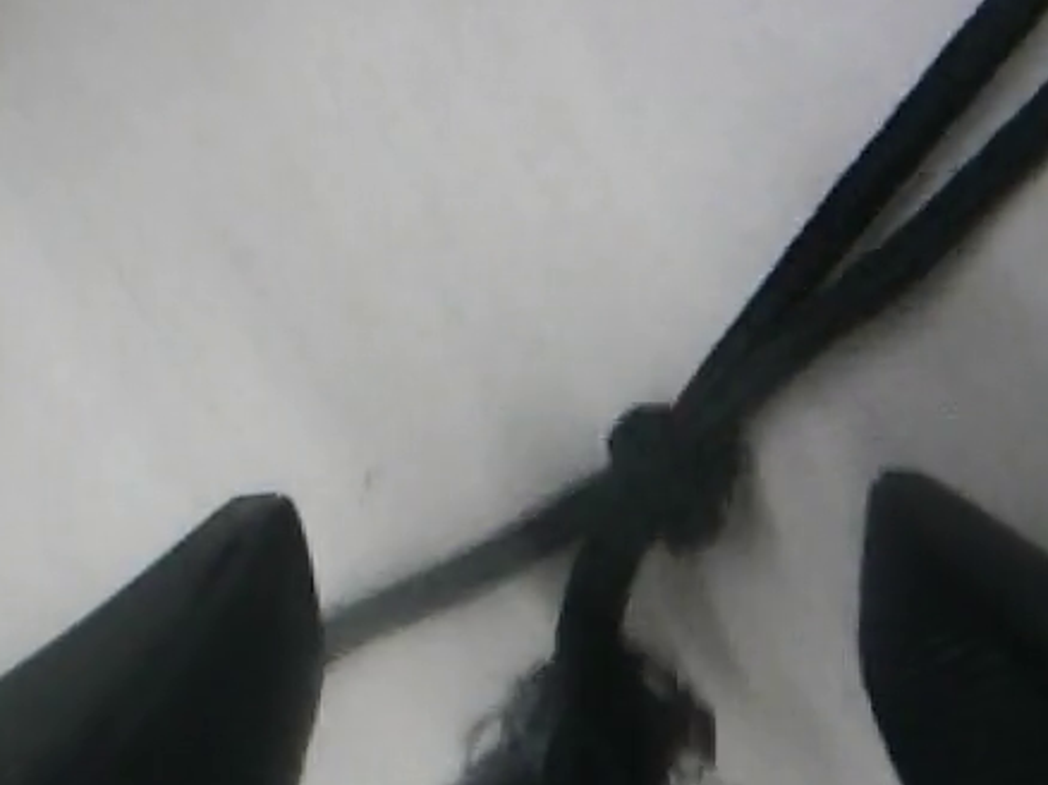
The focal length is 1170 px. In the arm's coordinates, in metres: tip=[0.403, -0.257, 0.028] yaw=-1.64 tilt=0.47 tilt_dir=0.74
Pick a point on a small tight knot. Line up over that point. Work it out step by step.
Small tight knot: at (652, 467)
Going straight down, the gripper lands at: (699, 526)
Error right in the picture ≈ -0.006 m
Error up in the picture ≈ 0.009 m
Picture right, in the arm's axes = (cos(yaw), sin(yaw)) = (cos(-1.64), sin(-1.64)) = (-0.069, -0.998)
Picture up, in the arm's axes = (-sin(yaw), cos(yaw)) = (0.998, -0.069)
Move = error right × picture right + error up × picture up = -0.006 × (-0.069, -0.998) + 0.009 × (0.998, -0.069) = (0.009, 0.005) m
New position = tip + move = (0.403, -0.257) + (0.009, 0.005) = (0.412, -0.252) m
Distance to move = √(0.009² + 0.005²) = 0.010 m
Lined up before moving (within 0.02 m)? 0.010 < 0.02, so yes
